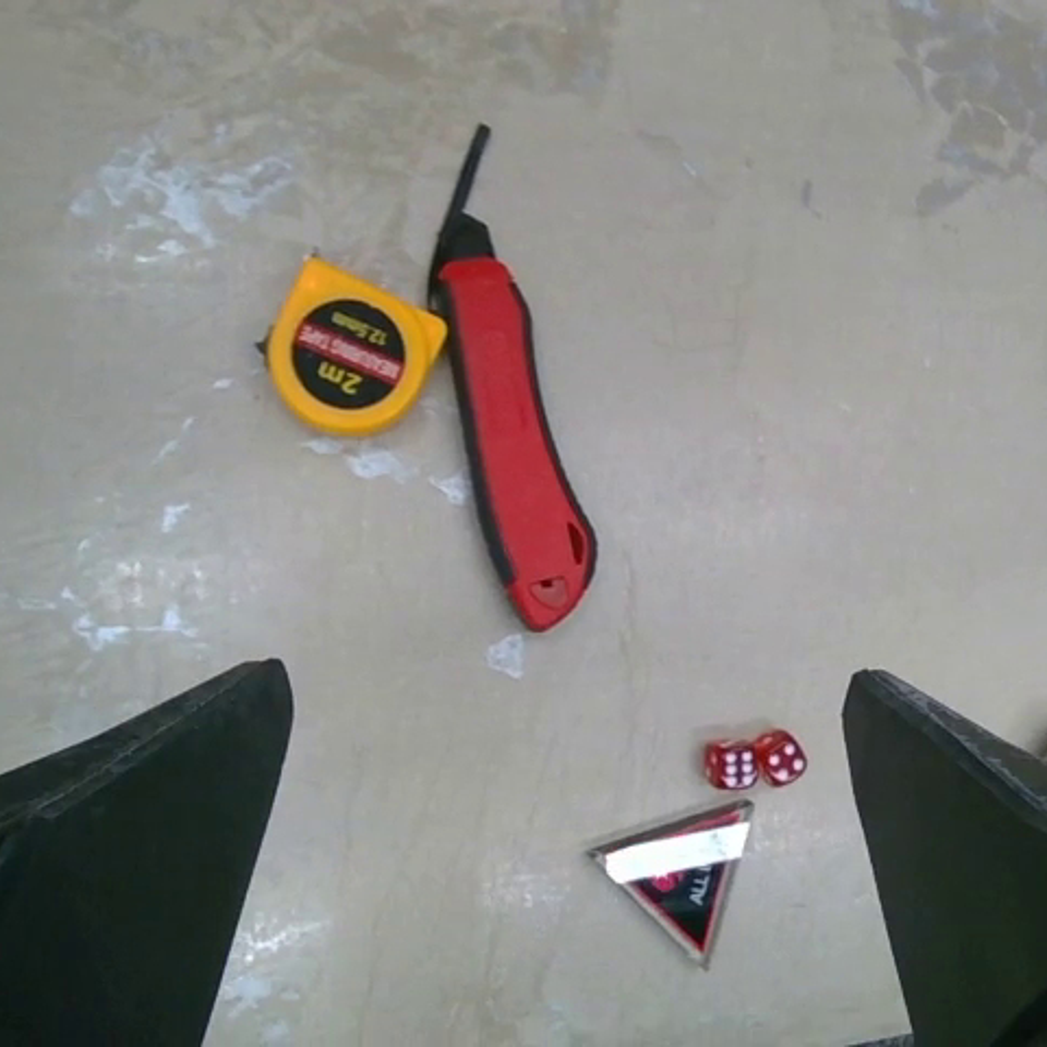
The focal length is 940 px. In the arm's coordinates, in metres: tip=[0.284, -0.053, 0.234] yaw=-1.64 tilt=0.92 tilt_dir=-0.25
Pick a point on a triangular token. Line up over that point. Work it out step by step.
Triangular token: at (666, 862)
Going straight down, the gripper lands at: (453, 625)
Gap right in the image ≈ 0.087 m
Gap up in the image ≈ -0.096 m
Image right, in the arm's axes = (cos(yaw), sin(yaw)) = (cos(-1.64), sin(-1.64)) = (-0.069, -0.998)
Image up, in the arm's axes = (-sin(yaw), cos(yaw)) = (0.998, -0.069)
Move = gap right * image right + gap up * image up = 0.087 * (-0.069, -0.998) + (-0.096) * (0.998, -0.069) = (-0.102, -0.080) m
Goal = tip + move = (0.284, -0.053) + (-0.102, -0.080) = (0.182, -0.133) m
Distance to move = sqrt((-0.102)^2 + (-0.080)^2) = 0.130 m
Lined up to begin with (within 0.02 m)? 0.130 >= 0.02, so no
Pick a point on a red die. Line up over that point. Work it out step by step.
Red die: at (775, 747)
Going straight down, the gripper lands at: (453, 625)
Gap right in the image ≈ 0.130 m
Gap up in the image ≈ -0.050 m
Image right, in the arm's axes = (cos(yaw), sin(yaw)) = (cos(-1.64), sin(-1.64)) = (-0.069, -0.998)
Image up, in the arm's axes = (-sin(yaw), cos(yaw)) = (0.998, -0.069)
Move = gap right * image right + gap up * image up = 0.130 * (-0.069, -0.998) + (-0.050) * (0.998, -0.069) = (-0.059, -0.126) m
Goal = tip + move = (0.284, -0.053) + (-0.059, -0.126) = (0.225, -0.179) m
Distance to move = sqrt((-0.059)^2 + (-0.126)^2) = 0.139 m
Lined up to begin with (within 0.02 m)? 0.139 >= 0.02, so no
